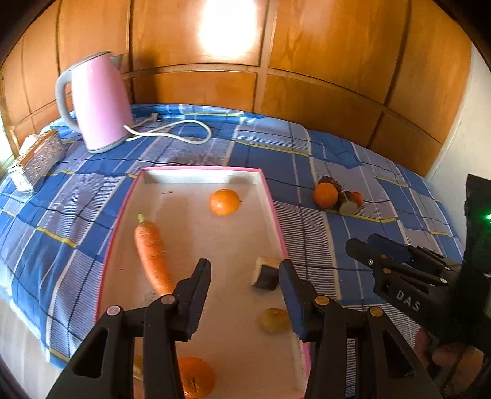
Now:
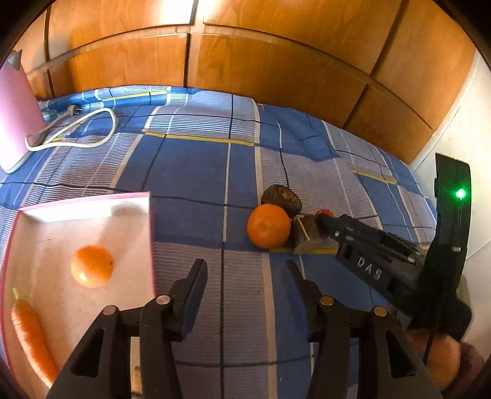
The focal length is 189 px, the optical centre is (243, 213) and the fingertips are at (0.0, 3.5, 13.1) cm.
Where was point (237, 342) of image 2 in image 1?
[314, 254]
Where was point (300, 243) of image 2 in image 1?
[343, 204]
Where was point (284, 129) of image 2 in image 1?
[326, 147]
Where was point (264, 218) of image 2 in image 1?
[324, 188]
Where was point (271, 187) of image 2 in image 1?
[323, 177]
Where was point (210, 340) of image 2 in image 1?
[298, 251]
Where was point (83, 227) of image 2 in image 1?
[205, 187]
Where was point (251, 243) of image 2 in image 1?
[315, 205]
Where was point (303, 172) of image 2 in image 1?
[340, 173]
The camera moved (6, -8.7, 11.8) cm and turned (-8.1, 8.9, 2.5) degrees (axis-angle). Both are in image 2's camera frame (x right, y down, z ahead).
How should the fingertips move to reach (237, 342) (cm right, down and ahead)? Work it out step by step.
Match in image 1: (314, 254)
Lens distortion: too large to triangulate
Depth by eye ≈ 12.4 cm
Right of the camera ≈ -0.5 cm
Down from the camera ≈ 10.1 cm
From the fingertips = (right, down, depth) − fingertips = (-0.5, 10.1, 12.4) − (0.0, 3.5, 13.1) = (-0.5, 6.6, -0.7) cm
Would closing now pinch that exact spot? no
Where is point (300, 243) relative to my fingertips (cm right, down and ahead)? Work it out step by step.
Match in image 1: (343, 204)
Lens distortion: significant, but it mostly cancels in the depth
Corrected for the turn = (343, 204) rotated by (8.1, -8.9, -2.5) degrees = (308, 175)
Shift in y = 175 − 243 = -68 px
Pixels from centre = 175 − 213 = -38 px
Depth = (focal length × move down − pixels from centre × move ahead) ÷ shift = (189 × (-8.7) − (-38) × 11.8) ÷ (-68) = (-1644.3 − (-448.4)) ÷ (-68) = -1195.9 ÷ (-68) = 17.6 cm
Right of the camera ≈ 5.4 cm
Down from the camera ≈ 2.9 cm
From the fingertips = (right, down, depth) − fingertips = (5.4, 2.9, 17.6) − (0.0, 3.5, 13.1) = (5.4, -0.6, 4.5) cm
Would closing now pinch that exact spot? no
